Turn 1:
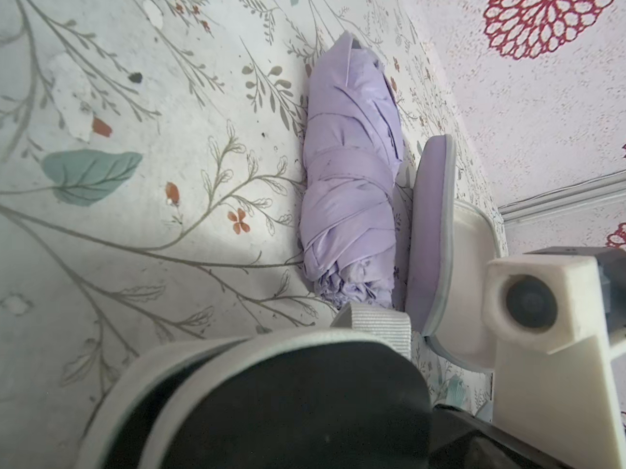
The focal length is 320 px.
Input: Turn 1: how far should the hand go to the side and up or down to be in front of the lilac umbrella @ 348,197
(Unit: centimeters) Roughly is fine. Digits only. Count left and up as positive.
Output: [-2, 5]
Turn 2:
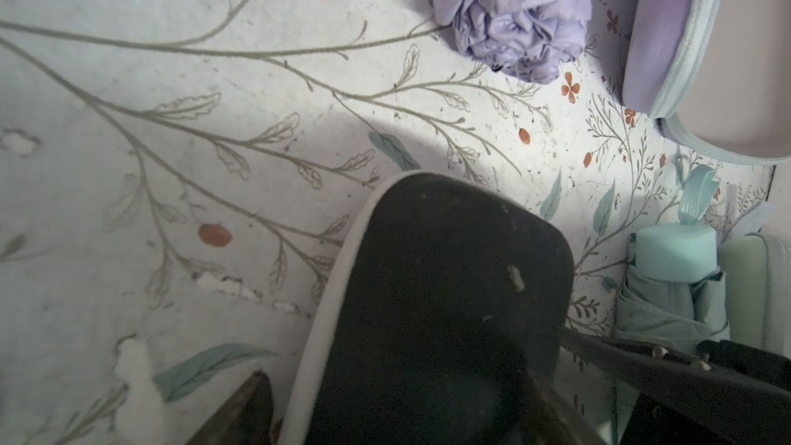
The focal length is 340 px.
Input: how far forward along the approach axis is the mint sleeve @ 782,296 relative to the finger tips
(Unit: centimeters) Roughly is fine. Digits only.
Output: 10
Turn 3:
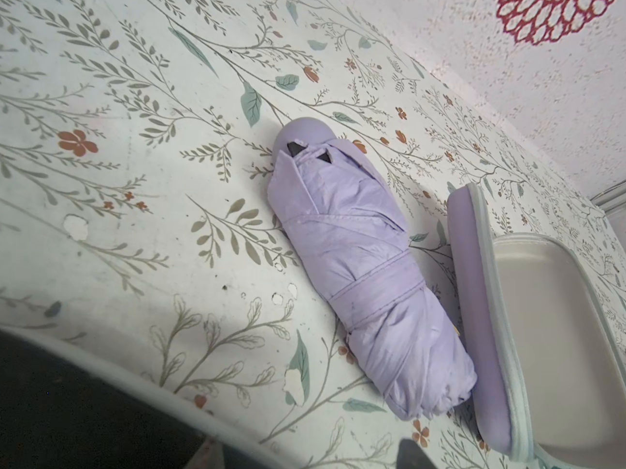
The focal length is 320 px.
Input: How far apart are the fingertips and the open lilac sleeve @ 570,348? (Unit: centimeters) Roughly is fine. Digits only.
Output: 26
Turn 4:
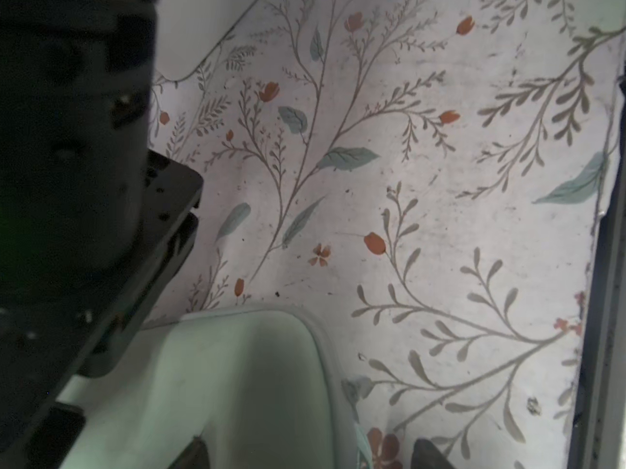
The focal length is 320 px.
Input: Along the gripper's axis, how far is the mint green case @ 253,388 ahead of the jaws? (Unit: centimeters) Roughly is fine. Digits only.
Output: 2
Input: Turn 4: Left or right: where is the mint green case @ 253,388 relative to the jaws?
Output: left
